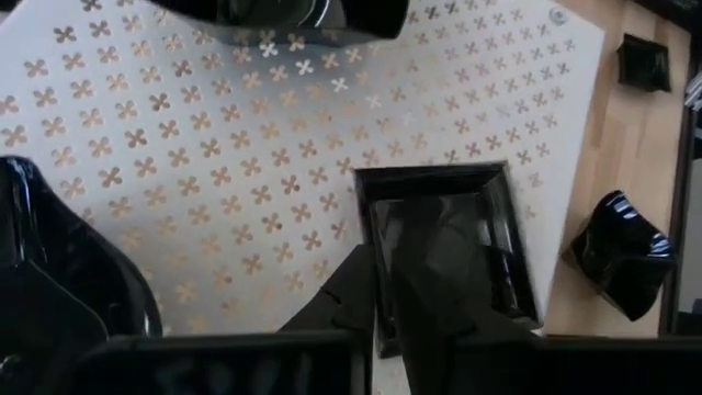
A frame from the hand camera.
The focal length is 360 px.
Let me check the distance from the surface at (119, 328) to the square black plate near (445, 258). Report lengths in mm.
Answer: My estimate is 106 millimetres.
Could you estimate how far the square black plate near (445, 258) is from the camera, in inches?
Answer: About 5.2 inches.
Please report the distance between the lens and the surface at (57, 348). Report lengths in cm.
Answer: About 9.4 centimetres from the camera.
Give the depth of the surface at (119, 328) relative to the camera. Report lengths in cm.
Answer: Its depth is about 9.5 centimetres.
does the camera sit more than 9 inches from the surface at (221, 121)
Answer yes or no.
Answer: No.
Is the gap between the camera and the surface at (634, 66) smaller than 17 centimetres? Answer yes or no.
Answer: No.
